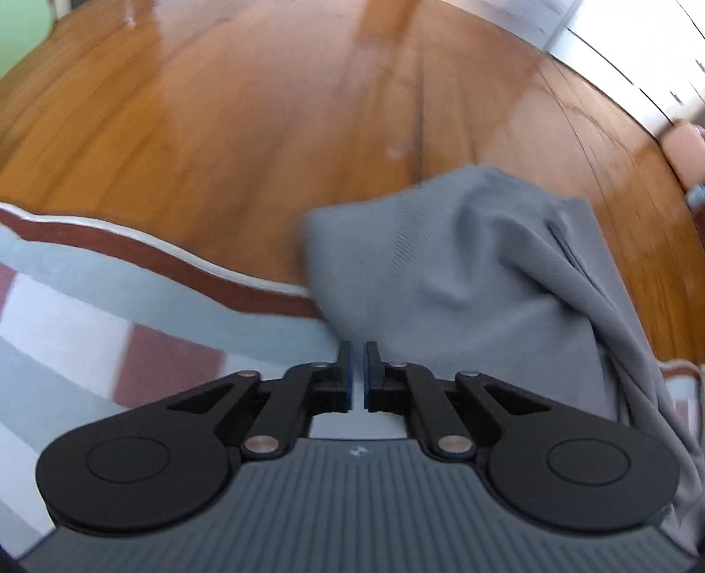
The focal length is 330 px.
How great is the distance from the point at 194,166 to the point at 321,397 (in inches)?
9.37

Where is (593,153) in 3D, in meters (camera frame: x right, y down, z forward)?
(0.483, -0.262, 0.492)

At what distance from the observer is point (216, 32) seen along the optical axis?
13.91 inches

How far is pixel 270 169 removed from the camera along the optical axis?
0.26 m

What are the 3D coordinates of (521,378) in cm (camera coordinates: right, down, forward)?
(11.1, 6.4, 19.2)

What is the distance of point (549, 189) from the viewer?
1.211ft

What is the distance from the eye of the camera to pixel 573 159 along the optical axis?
0.44 m

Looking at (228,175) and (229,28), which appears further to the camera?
(229,28)

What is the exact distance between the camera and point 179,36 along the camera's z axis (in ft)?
1.10

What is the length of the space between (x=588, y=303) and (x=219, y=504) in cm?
27.3

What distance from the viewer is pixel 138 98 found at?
266 millimetres

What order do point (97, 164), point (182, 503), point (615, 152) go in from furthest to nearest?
point (615, 152) → point (97, 164) → point (182, 503)

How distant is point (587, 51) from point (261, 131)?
1241 millimetres

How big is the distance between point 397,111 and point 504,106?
235 mm

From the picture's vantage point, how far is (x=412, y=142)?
0.33 metres

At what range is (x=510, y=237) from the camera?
0.716 feet

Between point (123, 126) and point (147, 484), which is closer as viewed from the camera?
point (147, 484)
